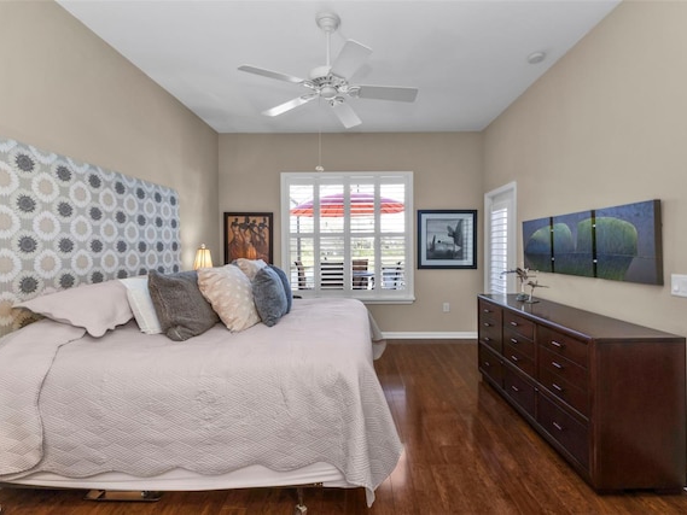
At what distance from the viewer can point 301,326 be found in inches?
86.1

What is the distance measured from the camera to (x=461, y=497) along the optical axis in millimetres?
1736

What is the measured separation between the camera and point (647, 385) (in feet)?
5.56

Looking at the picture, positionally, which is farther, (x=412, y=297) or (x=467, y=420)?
(x=412, y=297)

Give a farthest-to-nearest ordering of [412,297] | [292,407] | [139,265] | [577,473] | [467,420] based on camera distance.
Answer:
[412,297] > [139,265] > [467,420] > [577,473] > [292,407]

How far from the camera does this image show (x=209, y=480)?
5.43 ft

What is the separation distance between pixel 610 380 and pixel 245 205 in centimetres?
434

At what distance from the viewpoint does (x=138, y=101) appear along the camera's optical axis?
302cm

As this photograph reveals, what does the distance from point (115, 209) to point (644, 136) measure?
12.2ft

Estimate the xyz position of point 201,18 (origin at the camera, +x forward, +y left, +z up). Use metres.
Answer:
(2.36, 1.00, 1.68)

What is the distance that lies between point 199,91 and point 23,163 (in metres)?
1.93

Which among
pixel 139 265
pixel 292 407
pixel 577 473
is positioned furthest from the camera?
pixel 139 265

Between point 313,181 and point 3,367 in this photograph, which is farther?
point 313,181

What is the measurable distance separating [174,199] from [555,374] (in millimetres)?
3664

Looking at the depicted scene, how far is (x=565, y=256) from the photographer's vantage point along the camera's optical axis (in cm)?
268

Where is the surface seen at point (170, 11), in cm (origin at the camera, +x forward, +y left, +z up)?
(231, 118, 169)

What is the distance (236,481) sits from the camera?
1645 mm

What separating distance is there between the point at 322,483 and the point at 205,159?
12.9 feet

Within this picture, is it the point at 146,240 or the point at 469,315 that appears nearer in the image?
the point at 146,240

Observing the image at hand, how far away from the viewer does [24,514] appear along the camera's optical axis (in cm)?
171

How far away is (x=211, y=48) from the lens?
2.72 m

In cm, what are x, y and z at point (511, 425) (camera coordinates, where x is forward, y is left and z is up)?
(242, -125, -124)

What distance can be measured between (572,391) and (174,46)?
373cm
